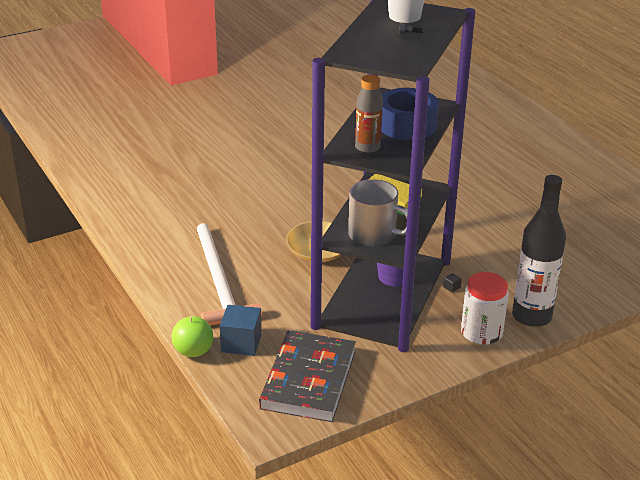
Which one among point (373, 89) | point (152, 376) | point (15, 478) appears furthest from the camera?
point (152, 376)

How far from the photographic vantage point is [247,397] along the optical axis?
185.1cm

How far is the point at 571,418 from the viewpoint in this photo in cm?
290.2

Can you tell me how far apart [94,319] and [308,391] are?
1.54 meters

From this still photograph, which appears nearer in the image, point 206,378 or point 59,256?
point 206,378

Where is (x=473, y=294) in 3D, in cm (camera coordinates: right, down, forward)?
(27.4, 9.7, 191.9)

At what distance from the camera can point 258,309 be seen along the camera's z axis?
1950 millimetres

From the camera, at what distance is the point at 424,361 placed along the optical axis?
1933 mm

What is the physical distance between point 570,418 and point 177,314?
4.353ft

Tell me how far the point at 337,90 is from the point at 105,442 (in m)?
1.10

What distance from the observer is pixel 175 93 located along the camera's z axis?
2.77 meters

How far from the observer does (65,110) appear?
2692 mm

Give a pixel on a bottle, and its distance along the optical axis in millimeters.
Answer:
[540, 260], 1931 millimeters

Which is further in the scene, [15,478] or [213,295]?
[15,478]

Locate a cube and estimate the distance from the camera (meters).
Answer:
(240, 330), 1.910 meters

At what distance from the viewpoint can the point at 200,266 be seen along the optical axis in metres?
2.16

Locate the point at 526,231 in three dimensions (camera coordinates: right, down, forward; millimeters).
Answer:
(371, -15, 1934)

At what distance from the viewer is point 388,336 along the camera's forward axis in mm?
1977

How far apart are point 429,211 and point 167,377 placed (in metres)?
1.28
